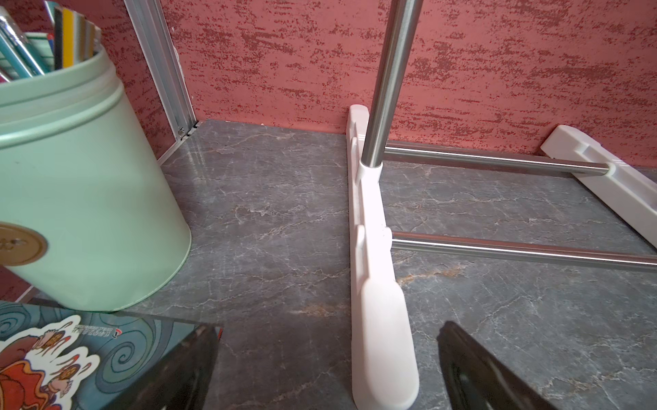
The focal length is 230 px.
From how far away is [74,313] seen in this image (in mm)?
173

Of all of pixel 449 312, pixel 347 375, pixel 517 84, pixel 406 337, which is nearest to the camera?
pixel 406 337

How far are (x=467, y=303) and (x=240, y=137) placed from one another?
37.2 cm

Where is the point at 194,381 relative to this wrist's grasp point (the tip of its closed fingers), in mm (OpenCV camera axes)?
(-47, 9, -13)

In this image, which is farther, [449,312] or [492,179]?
[492,179]

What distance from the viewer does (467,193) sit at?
0.325m

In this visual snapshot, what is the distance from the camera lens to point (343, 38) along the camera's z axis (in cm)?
35.2

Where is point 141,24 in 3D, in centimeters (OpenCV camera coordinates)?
(-26.2, -23.8, 32.7)

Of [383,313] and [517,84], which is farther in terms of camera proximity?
[517,84]

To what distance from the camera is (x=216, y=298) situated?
0.197m

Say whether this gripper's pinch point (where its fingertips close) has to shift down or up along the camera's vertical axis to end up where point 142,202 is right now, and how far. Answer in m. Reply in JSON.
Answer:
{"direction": "up", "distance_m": 0.051}

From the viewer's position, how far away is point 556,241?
275mm

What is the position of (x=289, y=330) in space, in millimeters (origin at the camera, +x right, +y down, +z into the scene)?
(-29, 95, 184)

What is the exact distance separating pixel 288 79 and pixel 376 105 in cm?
24.8

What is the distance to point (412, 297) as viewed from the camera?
211mm

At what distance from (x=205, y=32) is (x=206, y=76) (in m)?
0.062

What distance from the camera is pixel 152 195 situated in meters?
0.174

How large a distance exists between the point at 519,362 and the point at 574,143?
1.254 ft

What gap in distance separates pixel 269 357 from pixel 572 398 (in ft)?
0.731

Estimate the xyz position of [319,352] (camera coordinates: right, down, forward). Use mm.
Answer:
(-5, 105, 174)

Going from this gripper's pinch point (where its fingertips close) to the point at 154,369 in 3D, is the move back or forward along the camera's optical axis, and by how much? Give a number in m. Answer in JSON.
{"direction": "back", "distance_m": 0.025}

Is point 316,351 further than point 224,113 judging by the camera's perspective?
No

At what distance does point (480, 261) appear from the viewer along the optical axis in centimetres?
24.5

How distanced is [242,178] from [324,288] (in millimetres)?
181

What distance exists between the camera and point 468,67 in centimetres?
36.5

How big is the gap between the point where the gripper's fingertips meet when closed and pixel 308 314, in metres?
0.106

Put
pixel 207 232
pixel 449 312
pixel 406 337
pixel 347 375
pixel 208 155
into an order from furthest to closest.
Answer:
pixel 208 155 > pixel 207 232 > pixel 449 312 > pixel 347 375 > pixel 406 337
